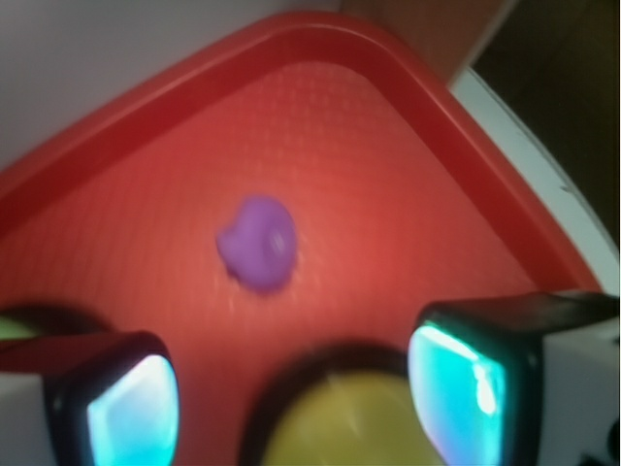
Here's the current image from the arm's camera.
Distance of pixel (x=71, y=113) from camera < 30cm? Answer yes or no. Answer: yes
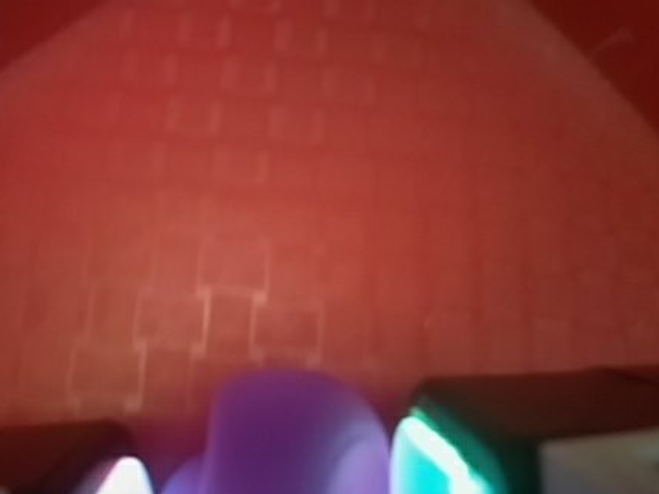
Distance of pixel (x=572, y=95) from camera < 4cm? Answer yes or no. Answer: no
